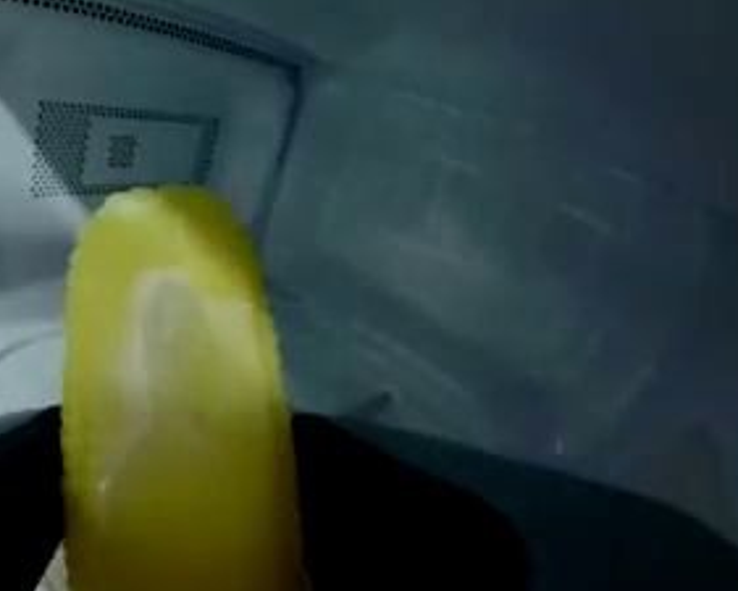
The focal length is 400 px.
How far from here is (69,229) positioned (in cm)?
17.2

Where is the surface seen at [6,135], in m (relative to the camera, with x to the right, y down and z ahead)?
(-0.155, -0.068, 0.114)

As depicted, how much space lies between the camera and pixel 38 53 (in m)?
0.102

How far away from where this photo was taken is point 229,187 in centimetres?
27.8

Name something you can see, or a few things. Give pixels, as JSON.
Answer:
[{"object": "yellow corn cob", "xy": [177, 505]}]

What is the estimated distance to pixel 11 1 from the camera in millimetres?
76

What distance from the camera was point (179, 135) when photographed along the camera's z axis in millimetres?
216

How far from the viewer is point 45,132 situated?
134 mm

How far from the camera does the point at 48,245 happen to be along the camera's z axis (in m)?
0.161

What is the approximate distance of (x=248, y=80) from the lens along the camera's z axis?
0.228 meters
